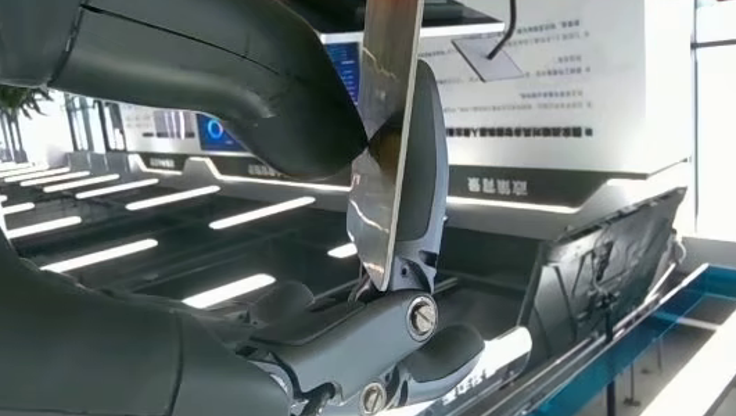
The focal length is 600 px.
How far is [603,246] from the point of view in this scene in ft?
9.638

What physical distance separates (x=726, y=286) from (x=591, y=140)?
6.303 ft

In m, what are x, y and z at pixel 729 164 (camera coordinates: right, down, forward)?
(3.315, -0.403, 5.495)

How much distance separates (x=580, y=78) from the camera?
5.263 metres

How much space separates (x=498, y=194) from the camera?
6140 millimetres

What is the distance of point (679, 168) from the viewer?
545.7 centimetres

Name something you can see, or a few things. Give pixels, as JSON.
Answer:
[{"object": "ID card", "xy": [397, 61]}]

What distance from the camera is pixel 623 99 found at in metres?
5.046

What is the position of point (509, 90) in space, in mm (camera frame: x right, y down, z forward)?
(1362, -1135, 5767)

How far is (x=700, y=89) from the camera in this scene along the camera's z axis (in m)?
5.571

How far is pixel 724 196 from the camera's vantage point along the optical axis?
18.255 ft

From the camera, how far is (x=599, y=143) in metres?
5.274

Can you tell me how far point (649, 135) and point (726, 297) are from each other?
1701 mm
